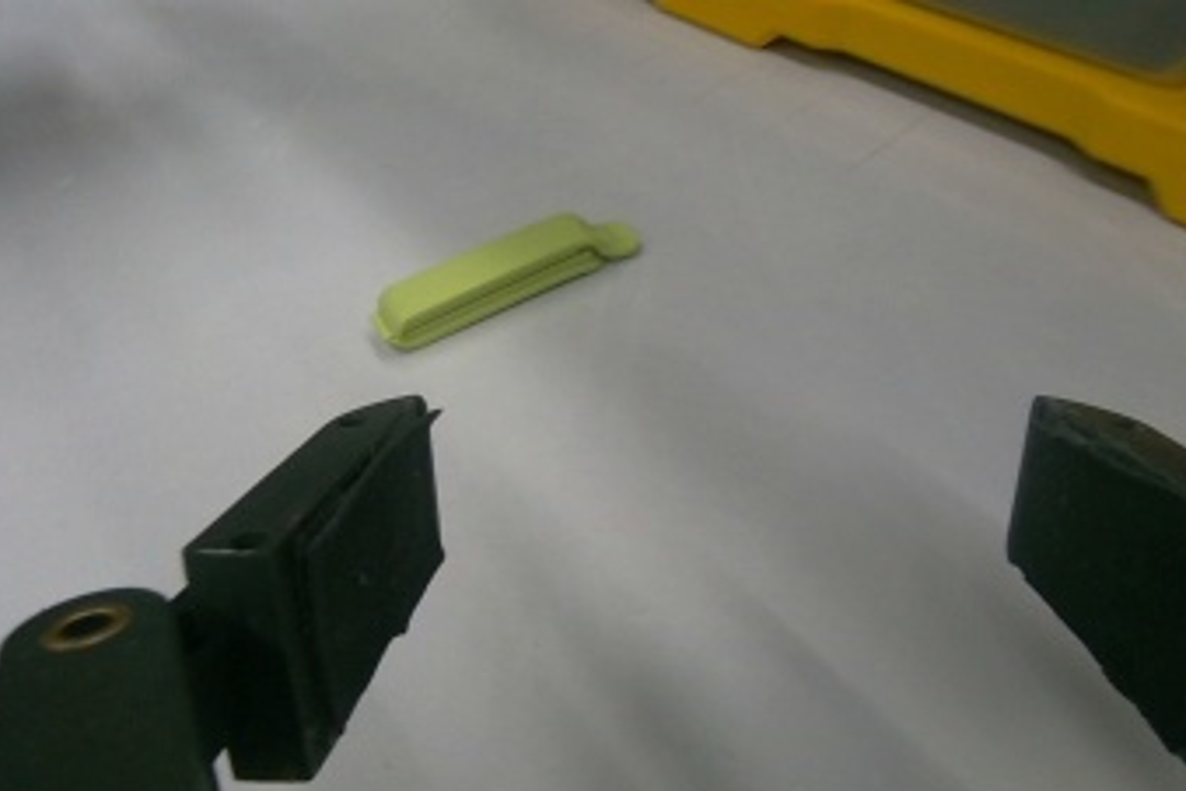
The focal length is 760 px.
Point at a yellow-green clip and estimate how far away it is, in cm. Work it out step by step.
Pixel: (446, 299)
Edge pixels: (380, 328), (613, 224)
Size in the image = √((613 − 380)² + (328 − 224)²) = 255 px
Actual size ≈ 6.4 cm
Depth = focal length × actual size ÷ size in the image = 760 × 6.4 ÷ 255 = 19.1 cm
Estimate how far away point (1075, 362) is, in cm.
16.9
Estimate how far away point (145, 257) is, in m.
0.199
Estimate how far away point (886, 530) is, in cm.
14.4
